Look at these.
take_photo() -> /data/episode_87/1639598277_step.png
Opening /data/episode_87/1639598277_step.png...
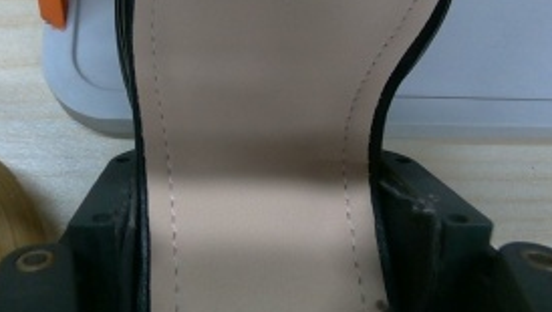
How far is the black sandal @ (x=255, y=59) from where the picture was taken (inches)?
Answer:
From the look of it, the black sandal @ (x=255, y=59) is 3.5 inches from the camera.
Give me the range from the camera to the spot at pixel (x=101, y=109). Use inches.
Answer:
The photo places the spot at pixel (x=101, y=109) at a depth of 4.9 inches.
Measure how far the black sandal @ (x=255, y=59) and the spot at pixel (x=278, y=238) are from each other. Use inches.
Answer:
From the black sandal @ (x=255, y=59) to the spot at pixel (x=278, y=238) it is 1.4 inches.
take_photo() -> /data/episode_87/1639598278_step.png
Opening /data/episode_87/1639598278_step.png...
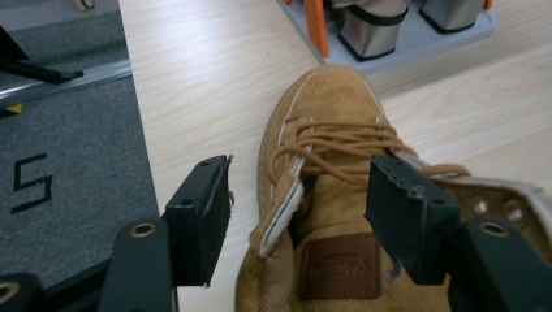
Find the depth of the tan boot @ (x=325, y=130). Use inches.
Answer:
The tan boot @ (x=325, y=130) has a depth from the camera of 7.5 inches.
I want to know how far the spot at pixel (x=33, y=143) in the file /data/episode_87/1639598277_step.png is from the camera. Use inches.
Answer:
The photo places the spot at pixel (x=33, y=143) in the file /data/episode_87/1639598277_step.png at a depth of 5.1 inches.
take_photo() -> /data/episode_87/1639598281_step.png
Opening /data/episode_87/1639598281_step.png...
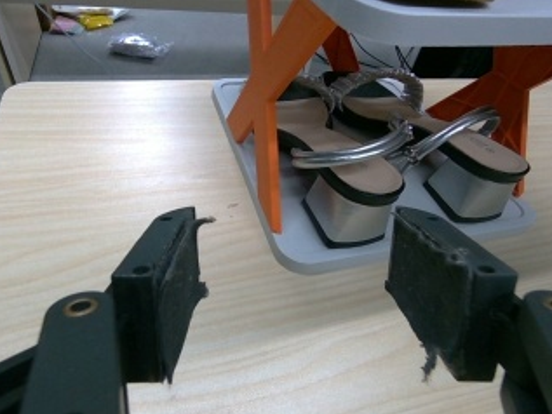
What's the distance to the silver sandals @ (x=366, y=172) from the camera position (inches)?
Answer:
The range from the camera to the silver sandals @ (x=366, y=172) is 10.1 inches.
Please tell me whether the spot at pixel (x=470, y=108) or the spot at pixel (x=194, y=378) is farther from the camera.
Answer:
Between the spot at pixel (x=470, y=108) and the spot at pixel (x=194, y=378), the one lying at greater depth is the spot at pixel (x=470, y=108).
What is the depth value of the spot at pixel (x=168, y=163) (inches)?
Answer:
The photo places the spot at pixel (x=168, y=163) at a depth of 12.9 inches.
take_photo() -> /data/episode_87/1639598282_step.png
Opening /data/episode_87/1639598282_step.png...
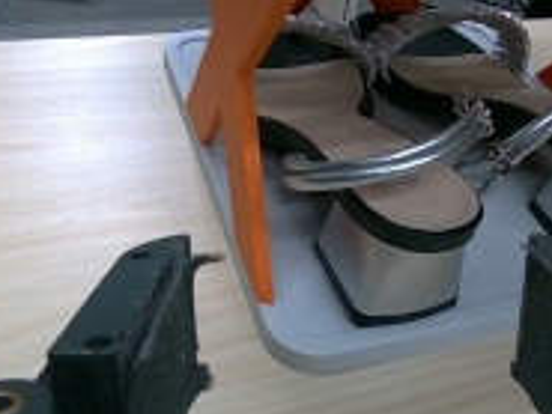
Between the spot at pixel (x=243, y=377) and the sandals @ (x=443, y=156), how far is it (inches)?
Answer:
The vector from the sandals @ (x=443, y=156) to the spot at pixel (x=243, y=377) has a length of 4.5 inches.
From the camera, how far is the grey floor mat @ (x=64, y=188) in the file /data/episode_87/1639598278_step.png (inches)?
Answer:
From where the picture was taken, the grey floor mat @ (x=64, y=188) in the file /data/episode_87/1639598278_step.png is about 36.9 inches away.
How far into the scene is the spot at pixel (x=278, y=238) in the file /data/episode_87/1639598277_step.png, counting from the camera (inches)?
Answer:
In camera coordinates, the spot at pixel (x=278, y=238) in the file /data/episode_87/1639598277_step.png has a depth of 3.4 inches.
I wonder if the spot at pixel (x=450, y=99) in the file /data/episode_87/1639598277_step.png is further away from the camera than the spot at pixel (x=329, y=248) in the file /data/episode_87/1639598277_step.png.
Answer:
Yes
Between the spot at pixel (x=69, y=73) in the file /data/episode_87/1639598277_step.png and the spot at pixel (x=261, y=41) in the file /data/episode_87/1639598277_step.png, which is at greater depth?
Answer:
From the camera's viewpoint, the farther of the spot at pixel (x=69, y=73) in the file /data/episode_87/1639598277_step.png and the spot at pixel (x=261, y=41) in the file /data/episode_87/1639598277_step.png is the spot at pixel (x=69, y=73) in the file /data/episode_87/1639598277_step.png.
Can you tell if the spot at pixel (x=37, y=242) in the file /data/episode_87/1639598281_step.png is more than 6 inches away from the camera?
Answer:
Yes
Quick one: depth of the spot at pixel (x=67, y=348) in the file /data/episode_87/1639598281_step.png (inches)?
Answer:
Relative to the camera, the spot at pixel (x=67, y=348) in the file /data/episode_87/1639598281_step.png sits at a depth of 2.2 inches.
